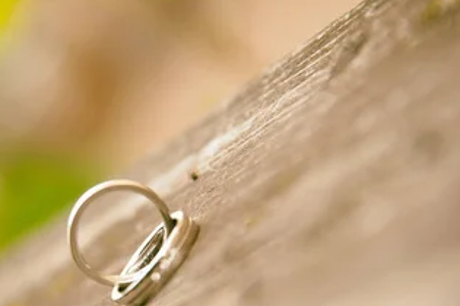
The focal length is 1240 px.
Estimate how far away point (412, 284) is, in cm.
16.0
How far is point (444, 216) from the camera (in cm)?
16.5
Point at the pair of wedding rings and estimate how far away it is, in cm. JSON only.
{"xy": [145, 255], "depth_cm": 24.3}
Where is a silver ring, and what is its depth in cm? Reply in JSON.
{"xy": [83, 206], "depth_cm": 24.6}
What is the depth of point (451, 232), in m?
0.162
